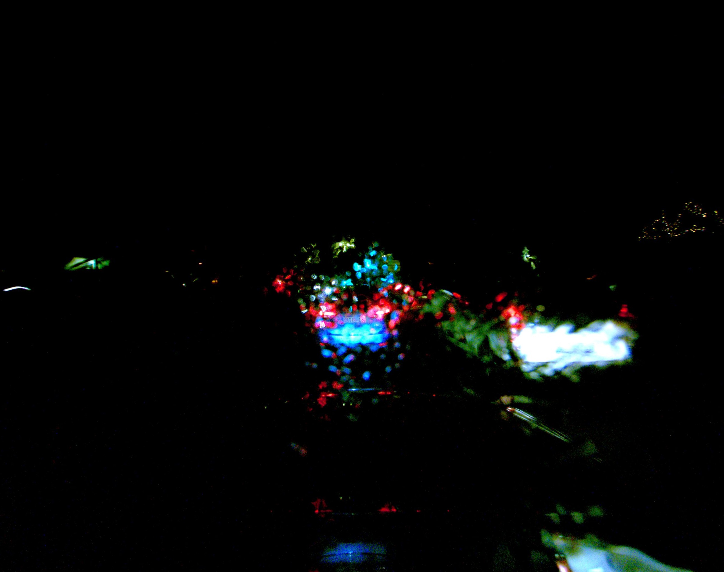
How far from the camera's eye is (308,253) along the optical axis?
1392 centimetres

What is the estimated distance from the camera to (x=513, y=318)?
3.69 m

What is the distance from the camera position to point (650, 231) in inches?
604

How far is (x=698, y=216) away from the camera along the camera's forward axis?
13.1m

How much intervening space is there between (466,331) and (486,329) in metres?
1.35

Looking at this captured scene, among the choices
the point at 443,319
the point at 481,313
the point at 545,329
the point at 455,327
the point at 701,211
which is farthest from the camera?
the point at 701,211

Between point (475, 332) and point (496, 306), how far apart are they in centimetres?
98

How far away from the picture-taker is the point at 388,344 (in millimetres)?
5353

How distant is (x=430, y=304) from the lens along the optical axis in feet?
49.8

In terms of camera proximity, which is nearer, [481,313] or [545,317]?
[545,317]

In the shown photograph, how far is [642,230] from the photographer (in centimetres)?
1597

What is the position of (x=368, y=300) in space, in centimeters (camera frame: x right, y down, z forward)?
(2, 31, 543)

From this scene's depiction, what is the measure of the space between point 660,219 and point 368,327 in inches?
763

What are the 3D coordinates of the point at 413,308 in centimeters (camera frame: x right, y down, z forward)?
(264, 134, 1526)

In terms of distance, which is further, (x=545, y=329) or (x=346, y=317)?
(x=346, y=317)

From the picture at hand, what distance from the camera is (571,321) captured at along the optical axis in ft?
11.7

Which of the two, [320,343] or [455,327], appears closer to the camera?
[320,343]

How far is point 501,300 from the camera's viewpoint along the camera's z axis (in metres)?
3.90

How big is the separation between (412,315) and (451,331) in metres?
8.93

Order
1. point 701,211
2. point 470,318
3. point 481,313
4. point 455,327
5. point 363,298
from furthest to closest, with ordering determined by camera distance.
point 701,211 > point 455,327 > point 363,298 > point 470,318 > point 481,313

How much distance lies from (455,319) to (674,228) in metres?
16.1

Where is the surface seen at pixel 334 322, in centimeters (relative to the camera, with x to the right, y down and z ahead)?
(-64, 75, 539)

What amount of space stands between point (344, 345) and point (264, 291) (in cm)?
2710
